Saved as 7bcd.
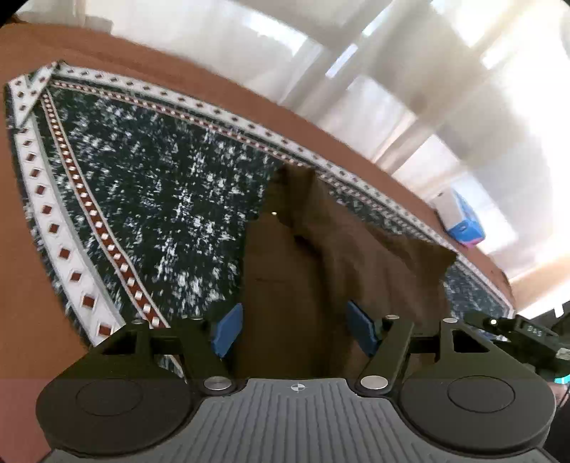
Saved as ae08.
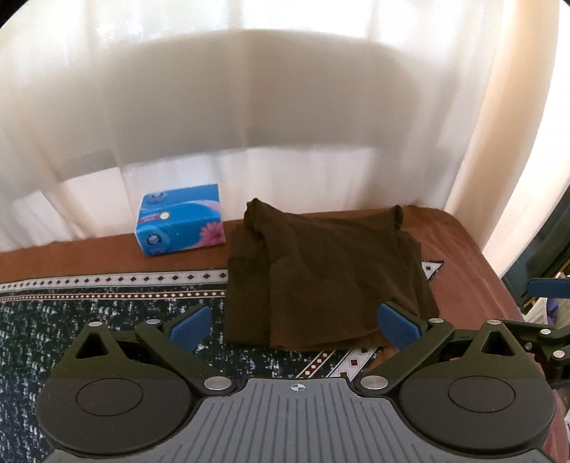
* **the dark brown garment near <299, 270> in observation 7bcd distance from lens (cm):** 21
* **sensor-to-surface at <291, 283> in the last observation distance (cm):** 32
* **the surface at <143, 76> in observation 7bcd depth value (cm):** 24
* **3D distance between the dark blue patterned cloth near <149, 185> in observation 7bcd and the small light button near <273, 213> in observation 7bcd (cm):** 11
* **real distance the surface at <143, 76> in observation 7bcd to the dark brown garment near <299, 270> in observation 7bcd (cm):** 29
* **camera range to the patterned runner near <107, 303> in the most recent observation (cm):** 30
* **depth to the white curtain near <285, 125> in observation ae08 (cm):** 35
